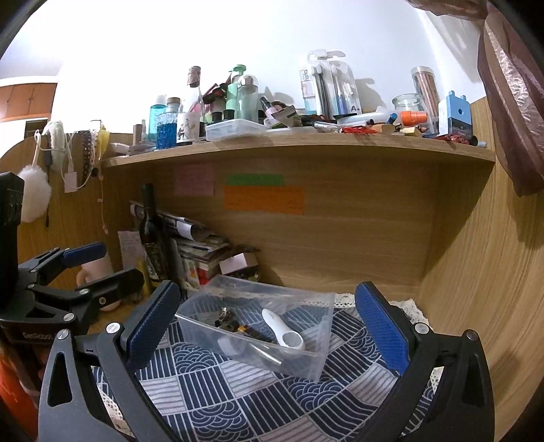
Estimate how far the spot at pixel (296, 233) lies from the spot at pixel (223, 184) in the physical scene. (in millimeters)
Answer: 222 mm
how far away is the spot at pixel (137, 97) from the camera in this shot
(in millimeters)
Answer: 596 mm
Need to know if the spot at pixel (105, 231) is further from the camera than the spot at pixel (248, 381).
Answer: Yes
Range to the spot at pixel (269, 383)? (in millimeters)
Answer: 254 mm
